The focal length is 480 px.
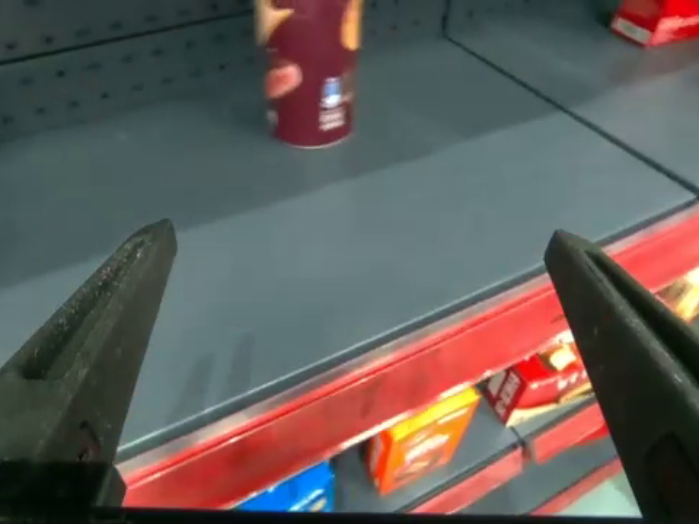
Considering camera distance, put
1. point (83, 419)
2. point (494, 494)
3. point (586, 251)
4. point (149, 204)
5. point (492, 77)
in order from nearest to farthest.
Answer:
1. point (83, 419)
2. point (586, 251)
3. point (149, 204)
4. point (492, 77)
5. point (494, 494)

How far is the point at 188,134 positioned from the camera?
343 mm

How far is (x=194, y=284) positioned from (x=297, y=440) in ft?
0.314

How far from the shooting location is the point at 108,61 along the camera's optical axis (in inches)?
13.26

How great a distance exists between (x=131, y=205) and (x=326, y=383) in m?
0.171

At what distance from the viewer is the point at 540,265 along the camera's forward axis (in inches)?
10.51

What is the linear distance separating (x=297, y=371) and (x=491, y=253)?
126 millimetres

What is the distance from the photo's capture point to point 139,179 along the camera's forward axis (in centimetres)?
30.8

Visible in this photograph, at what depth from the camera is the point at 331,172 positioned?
316 mm

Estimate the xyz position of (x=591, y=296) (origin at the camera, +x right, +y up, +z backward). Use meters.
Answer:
(0.052, -0.007, -0.108)

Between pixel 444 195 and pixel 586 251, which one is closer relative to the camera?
pixel 586 251

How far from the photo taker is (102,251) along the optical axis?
26.6 cm

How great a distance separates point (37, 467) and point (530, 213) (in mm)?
281

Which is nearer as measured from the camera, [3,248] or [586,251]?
[586,251]

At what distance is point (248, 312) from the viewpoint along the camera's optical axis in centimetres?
23.6

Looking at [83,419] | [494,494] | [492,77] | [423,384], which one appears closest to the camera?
[83,419]

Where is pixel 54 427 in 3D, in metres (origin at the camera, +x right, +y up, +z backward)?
(-0.044, -0.024, -0.068)

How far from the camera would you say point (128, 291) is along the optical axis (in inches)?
3.82

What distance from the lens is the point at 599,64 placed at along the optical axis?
1.417 feet

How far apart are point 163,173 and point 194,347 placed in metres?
0.142

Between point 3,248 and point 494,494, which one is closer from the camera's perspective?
point 3,248

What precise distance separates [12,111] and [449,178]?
305 millimetres

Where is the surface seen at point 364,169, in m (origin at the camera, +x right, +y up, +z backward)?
(0.009, 0.060, -0.319)
